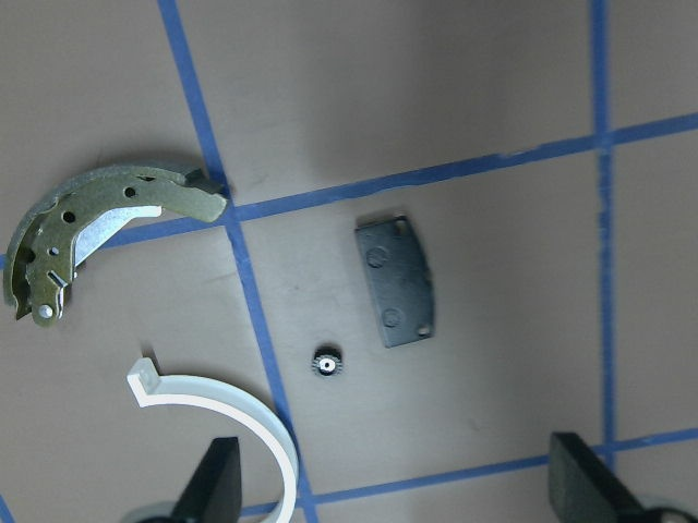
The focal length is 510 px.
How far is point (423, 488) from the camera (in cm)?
40.2
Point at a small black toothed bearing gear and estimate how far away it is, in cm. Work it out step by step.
Pixel: (328, 364)
Edges: (327, 345), (327, 376)
Apparent size = 376 - 345 = 31 px
True size ≈ 2.2 cm
Depth = focal length × true size / apparent size = 510 × 2.2 / 31 = 36.2 cm
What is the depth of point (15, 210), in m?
0.323
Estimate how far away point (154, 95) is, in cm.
30.2
